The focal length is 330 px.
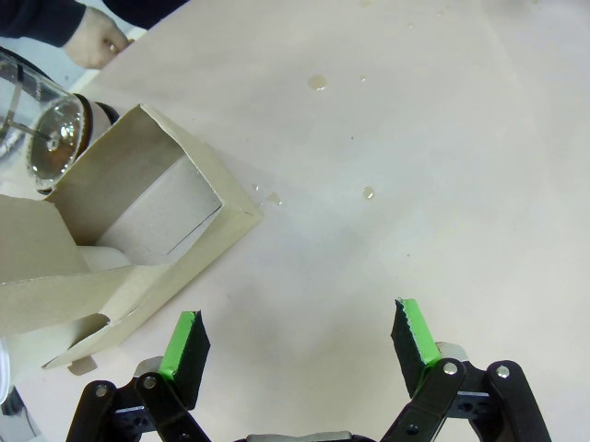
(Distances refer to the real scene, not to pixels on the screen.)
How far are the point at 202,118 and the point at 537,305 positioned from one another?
1.027 feet

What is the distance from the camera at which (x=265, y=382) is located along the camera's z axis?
23.8 centimetres

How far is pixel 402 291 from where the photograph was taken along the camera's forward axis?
22.9 centimetres

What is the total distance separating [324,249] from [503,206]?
0.143 meters

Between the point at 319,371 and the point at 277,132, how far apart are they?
0.603 feet

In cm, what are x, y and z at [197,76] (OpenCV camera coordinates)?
(-8.4, -12.9, 26.2)

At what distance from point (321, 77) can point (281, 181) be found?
9.0cm

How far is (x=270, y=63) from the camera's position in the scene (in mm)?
254

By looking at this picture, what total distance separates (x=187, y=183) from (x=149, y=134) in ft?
0.210

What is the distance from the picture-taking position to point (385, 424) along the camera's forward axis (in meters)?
0.222

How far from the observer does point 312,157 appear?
0.801 ft

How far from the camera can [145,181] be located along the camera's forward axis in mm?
246

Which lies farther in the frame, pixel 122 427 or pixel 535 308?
pixel 535 308

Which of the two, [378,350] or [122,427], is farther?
[378,350]

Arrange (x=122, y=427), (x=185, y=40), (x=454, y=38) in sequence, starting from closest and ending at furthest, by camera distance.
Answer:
(x=122, y=427)
(x=454, y=38)
(x=185, y=40)

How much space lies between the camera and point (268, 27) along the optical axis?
25.7 centimetres

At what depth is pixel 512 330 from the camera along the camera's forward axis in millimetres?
213

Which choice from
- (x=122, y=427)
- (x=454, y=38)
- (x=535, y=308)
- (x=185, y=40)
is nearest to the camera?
(x=122, y=427)

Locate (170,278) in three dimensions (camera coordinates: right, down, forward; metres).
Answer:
(-0.081, 0.034, 0.205)

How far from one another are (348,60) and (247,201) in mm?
139

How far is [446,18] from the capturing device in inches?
9.27

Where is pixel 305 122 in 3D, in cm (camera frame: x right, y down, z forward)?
(0.8, -7.8, 24.7)
